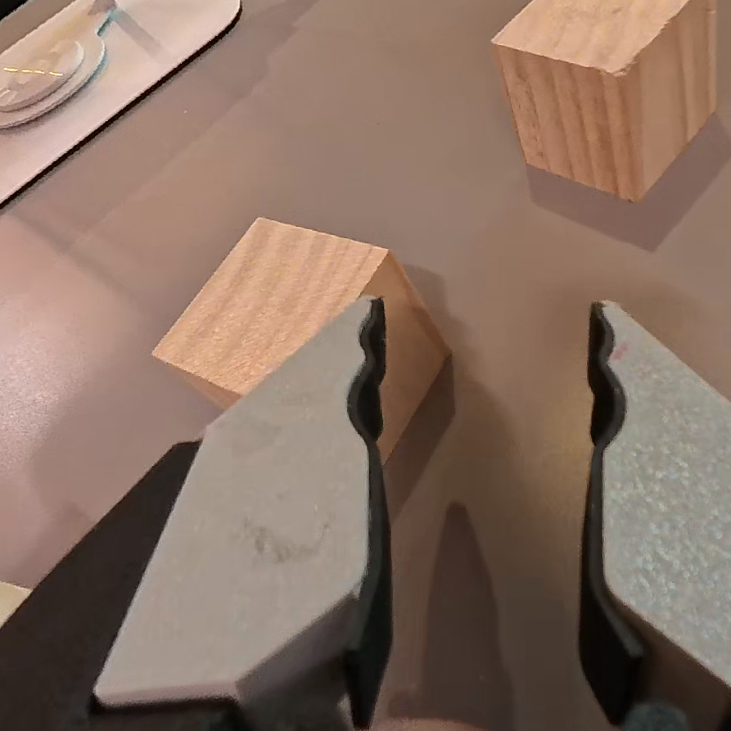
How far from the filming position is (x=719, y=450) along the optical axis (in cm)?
8.4

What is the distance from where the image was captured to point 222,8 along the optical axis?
408 mm

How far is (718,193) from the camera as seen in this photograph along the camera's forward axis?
0.647ft

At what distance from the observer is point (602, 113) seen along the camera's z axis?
189mm

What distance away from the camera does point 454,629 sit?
0.544ft

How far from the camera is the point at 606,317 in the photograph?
4.61 inches

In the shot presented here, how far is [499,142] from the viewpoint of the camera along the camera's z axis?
0.254 metres

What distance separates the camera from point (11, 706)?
6.9 centimetres
